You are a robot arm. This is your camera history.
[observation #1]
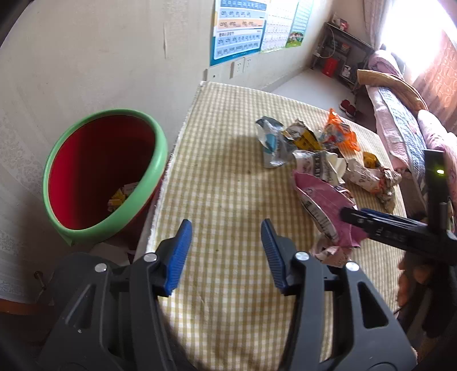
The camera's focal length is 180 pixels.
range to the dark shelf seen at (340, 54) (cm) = 149.0
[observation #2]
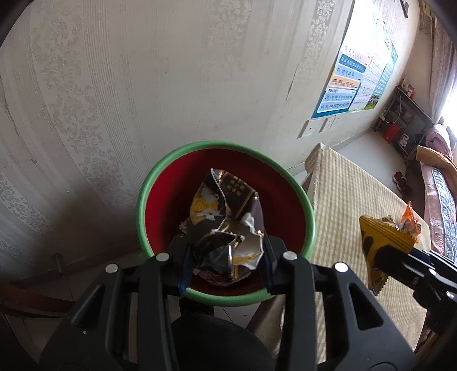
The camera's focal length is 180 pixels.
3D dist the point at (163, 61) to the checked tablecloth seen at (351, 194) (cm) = 42.4
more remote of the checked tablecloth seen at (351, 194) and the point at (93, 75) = checked tablecloth seen at (351, 194)
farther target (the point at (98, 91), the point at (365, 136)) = point at (365, 136)
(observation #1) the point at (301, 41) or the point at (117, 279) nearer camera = point at (117, 279)
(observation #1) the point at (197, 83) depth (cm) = 57.1
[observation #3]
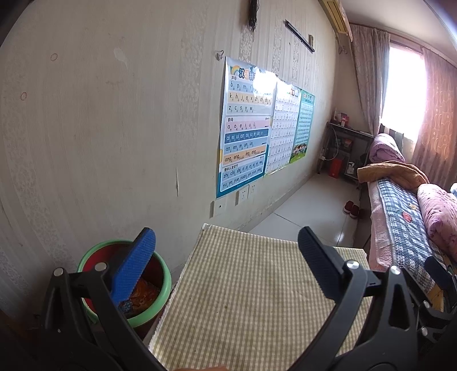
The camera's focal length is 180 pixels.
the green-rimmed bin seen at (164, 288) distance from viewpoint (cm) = 29.0
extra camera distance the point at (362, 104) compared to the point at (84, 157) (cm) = 143.0
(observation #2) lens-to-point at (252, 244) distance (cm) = 8.0
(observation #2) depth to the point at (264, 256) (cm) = 8.0
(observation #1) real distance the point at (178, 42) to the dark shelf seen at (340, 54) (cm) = 231.2
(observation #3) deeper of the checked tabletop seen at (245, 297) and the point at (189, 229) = point at (189, 229)
